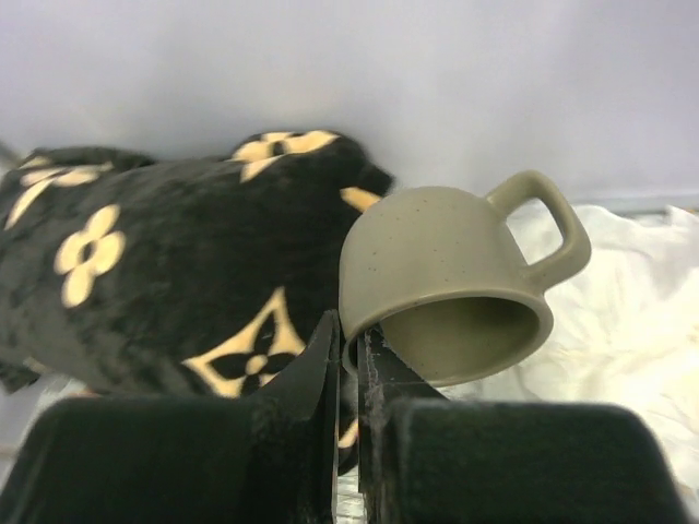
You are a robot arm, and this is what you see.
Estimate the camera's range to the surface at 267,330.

roughly 19.0 inches

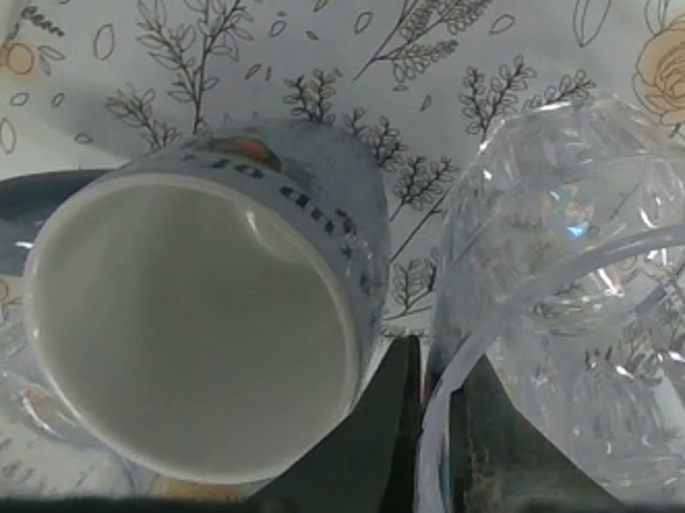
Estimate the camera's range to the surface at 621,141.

roughly 8.0 inches

